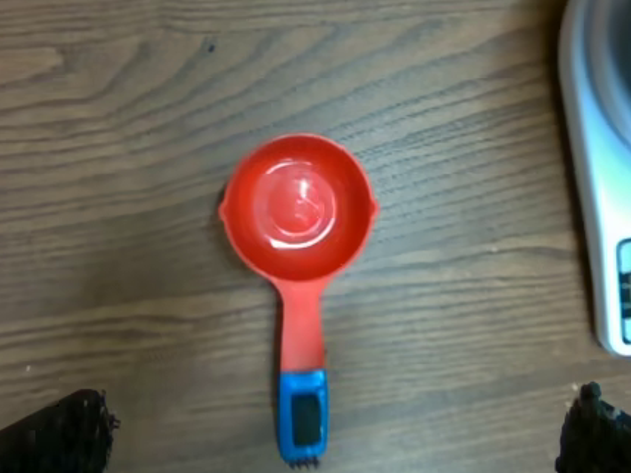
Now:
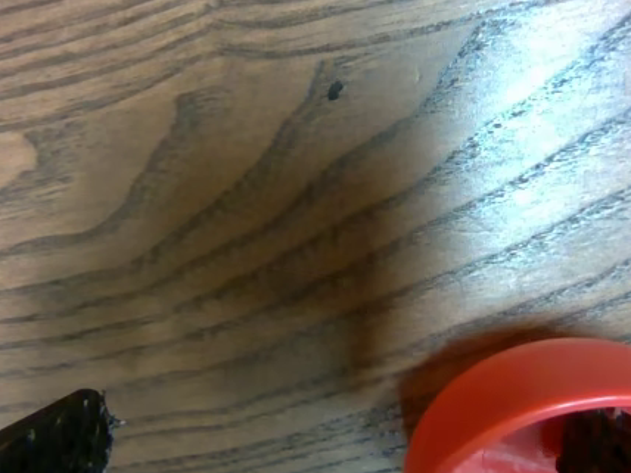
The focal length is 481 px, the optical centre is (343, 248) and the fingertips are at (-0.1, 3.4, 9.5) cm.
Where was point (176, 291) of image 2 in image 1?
[127, 129]
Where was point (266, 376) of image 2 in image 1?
[169, 173]
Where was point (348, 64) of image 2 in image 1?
[218, 39]
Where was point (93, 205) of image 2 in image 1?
[89, 86]
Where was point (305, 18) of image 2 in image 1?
[201, 18]
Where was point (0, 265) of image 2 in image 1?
[29, 112]
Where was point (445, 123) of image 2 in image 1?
[257, 66]
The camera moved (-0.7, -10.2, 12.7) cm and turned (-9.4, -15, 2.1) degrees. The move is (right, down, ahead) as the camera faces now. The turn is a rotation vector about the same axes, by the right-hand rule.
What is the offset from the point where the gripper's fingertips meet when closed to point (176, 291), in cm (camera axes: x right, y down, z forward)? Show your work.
In image 1: (127, 129)
Lens distortion: small
Corrected for the turn = (127, 129) rotated by (9.4, 15, -2.1) degrees = (253, 60)
Disparity in y = 60 - 291 = -231 px
Pixels from centre = 60 - 248 = -188 px
Depth = (focal length * move down - pixels from centre * move ahead) / disparity = (481 * (-10.2) - (-188) * 12.7) / (-231) = (-4906.2 - (-2387.6)) / (-231) = -2518.6 / (-231) = 10.9 cm
Right of the camera = (x - centre x) * depth / focal length = (176 - 343) * 10.9 / 481 = -3.8 cm
Down from the camera = (y - centre y) * depth / focal length = (291 - 248) * 10.9 / 481 = 1.0 cm
From the fingertips = (right, down, depth) - fingertips = (-3.8, 1.0, 10.9) - (-0.1, 3.4, 9.5) = (-3.7, -2.4, 1.4) cm
Between the fingers? no
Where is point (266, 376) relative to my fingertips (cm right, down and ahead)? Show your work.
In image 1: (169, 173)
Lens distortion: small
Corrected for the turn = (169, 173) rotated by (9.4, 15, -2.1) degrees = (294, 100)
Disparity in y = 100 - 376 = -276 px
Pixels from centre = 100 - 248 = -148 px
Depth = (focal length * move down - pixels from centre * move ahead) / disparity = (481 * (-10.2) - (-148) * 12.7) / (-276) = (-4906.2 - (-1879.6)) / (-276) = -3026.6 / (-276) = 11.0 cm
Right of the camera = (x - centre x) * depth / focal length = (266 - 343) * 11.0 / 481 = -1.8 cm
Down from the camera = (y - centre y) * depth / focal length = (376 - 248) * 11.0 / 481 = 2.9 cm
From the fingertips = (right, down, depth) - fingertips = (-1.8, 2.9, 11.0) - (-0.1, 3.4, 9.5) = (-1.7, -0.5, 1.5) cm
Between the fingers? no
